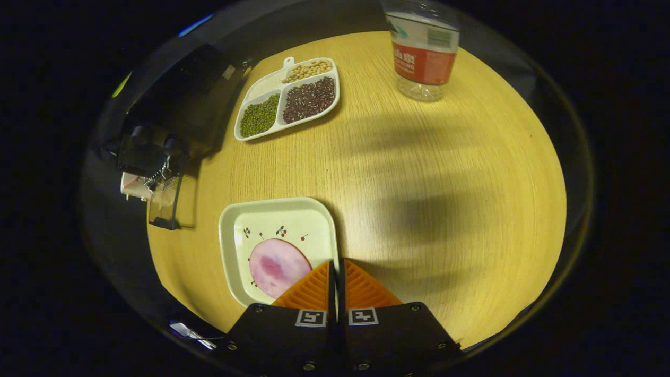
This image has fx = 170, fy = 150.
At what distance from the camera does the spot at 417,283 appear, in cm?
about 11.7 cm
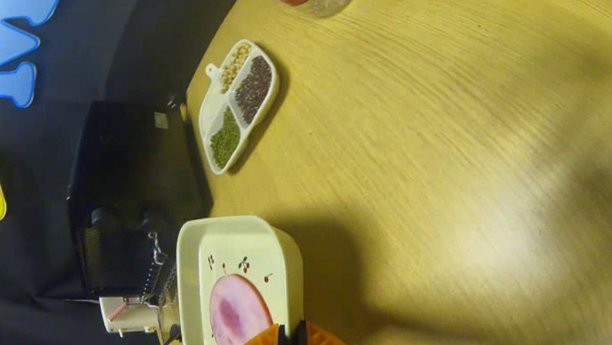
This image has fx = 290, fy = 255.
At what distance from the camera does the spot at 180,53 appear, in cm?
about 48.1 cm
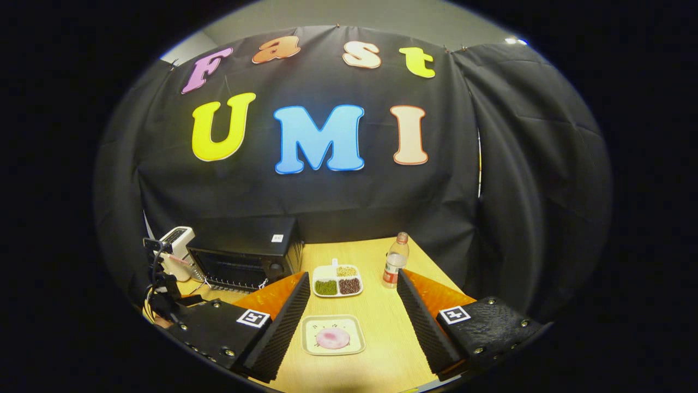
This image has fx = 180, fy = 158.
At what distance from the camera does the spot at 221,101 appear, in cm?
about 44.7 cm
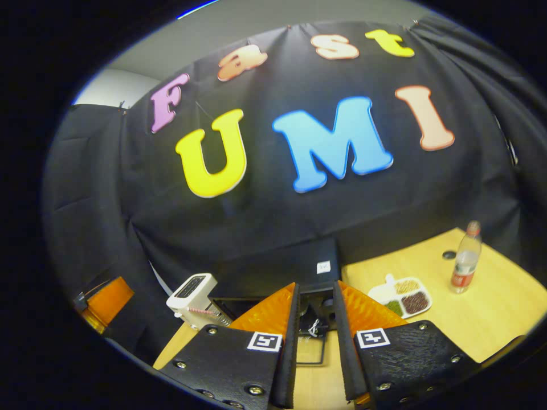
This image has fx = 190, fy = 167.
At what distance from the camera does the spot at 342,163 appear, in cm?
about 54.0 cm
